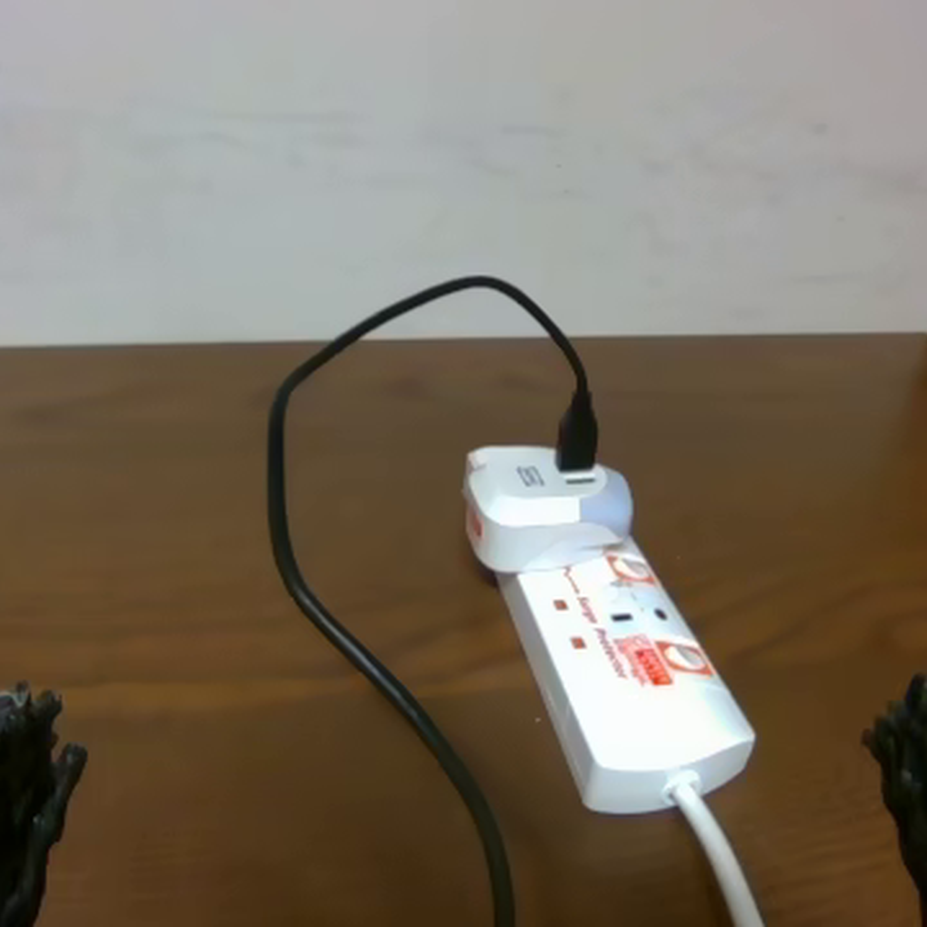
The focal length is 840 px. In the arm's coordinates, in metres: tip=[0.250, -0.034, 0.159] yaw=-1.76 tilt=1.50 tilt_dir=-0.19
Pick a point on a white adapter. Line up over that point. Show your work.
White adapter: at (534, 503)
Where the gripper would land: below the picture
Error right in the picture ≈ 0.036 m
Error up in the picture ≈ 0.230 m
Picture right, in the arm's axes = (cos(yaw), sin(yaw)) = (cos(-1.76), sin(-1.76)) = (-0.188, -0.982)
Picture up, in the arm's axes = (-sin(yaw), cos(yaw)) = (0.982, -0.188)
Move = error right × picture right + error up × picture up = 0.036 × (-0.188, -0.982) + 0.230 × (0.982, -0.188) = (0.219, -0.079) m
Target = tip + move = (0.250, -0.034) + (0.219, -0.079) = (0.469, -0.113) m
Distance to move = √(0.219² + (-0.079)²) = 0.233 m
Already lined up (within 0.02 m)? 0.233 ≥ 0.02, so no
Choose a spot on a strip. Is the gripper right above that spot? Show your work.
Strip: at (627, 663)
Where the gripper would land: below the picture
Error right in the picture ≈ 0.070 m
Error up in the picture ≈ 0.171 m
Picture right, in the arm's axes = (cos(yaw), sin(yaw)) = (cos(-1.76), sin(-1.76)) = (-0.188, -0.982)
Picture up, in the arm's axes = (-sin(yaw), cos(yaw)) = (0.982, -0.188)
Move = error right × picture right + error up × picture up = 0.070 × (-0.188, -0.982) + 0.171 × (0.982, -0.188) = (0.155, -0.101) m
Target = tip + move = (0.250, -0.034) + (0.155, -0.101) = (0.405, -0.135) m
Distance to move = √(0.155² + (-0.101)²) = 0.185 m
Lined up (within 0.02 m)? 0.185 ≥ 0.02, so no
